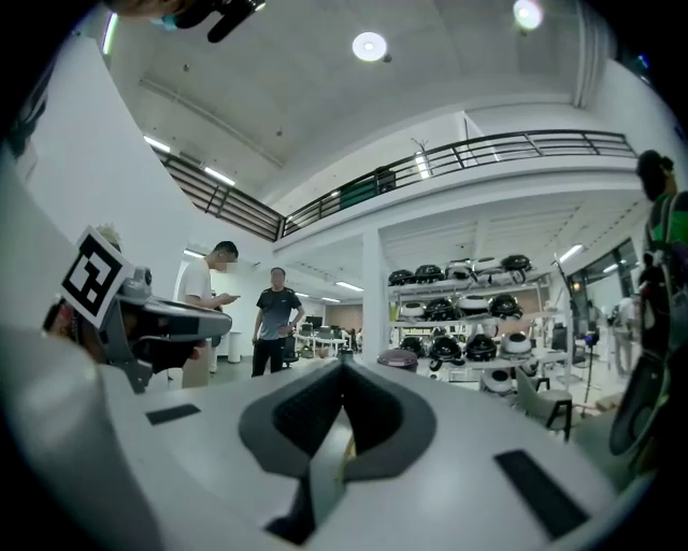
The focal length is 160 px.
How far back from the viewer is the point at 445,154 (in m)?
1.89

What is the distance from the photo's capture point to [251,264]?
4131 mm

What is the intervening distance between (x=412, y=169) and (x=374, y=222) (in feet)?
3.91

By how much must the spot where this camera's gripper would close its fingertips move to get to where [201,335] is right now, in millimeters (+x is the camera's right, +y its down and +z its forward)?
(-147, 7, 28)

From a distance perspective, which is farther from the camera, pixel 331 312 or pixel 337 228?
pixel 331 312

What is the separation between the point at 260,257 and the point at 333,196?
203.7 cm

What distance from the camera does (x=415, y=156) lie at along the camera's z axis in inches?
84.04

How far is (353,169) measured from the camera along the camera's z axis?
400.6 cm

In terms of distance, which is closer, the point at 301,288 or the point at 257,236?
the point at 257,236

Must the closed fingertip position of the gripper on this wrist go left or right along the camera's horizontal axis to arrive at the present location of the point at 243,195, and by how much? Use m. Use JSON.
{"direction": "left", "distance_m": 2.220}

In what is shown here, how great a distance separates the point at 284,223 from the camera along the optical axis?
3.81 meters

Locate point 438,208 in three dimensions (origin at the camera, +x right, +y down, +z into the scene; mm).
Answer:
(1054, -804, 1634)

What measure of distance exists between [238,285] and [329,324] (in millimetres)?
4212

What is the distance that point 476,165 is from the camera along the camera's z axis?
5.302 ft

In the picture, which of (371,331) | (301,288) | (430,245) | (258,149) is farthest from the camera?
(301,288)

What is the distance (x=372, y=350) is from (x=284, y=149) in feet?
17.26

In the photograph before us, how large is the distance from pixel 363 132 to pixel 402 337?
13.437 ft

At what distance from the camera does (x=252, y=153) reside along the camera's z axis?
3863 mm

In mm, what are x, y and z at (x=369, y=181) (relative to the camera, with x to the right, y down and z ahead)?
(410, -1707, 2597)

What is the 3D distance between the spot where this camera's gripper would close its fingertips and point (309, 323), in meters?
6.54

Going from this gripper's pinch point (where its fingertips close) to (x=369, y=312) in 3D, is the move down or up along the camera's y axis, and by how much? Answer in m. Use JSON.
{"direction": "down", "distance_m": 0.340}

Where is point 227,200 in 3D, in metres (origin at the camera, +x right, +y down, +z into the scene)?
(-2.423, -1.592, 2.712)

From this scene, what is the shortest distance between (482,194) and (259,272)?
16.418ft

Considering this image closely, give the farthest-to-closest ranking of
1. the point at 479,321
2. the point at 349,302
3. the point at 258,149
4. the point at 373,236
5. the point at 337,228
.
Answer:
the point at 349,302 > the point at 258,149 > the point at 337,228 > the point at 373,236 > the point at 479,321

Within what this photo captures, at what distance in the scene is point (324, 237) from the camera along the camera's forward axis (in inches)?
102.30

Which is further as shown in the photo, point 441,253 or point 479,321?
point 441,253

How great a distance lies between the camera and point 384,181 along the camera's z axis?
244.4cm
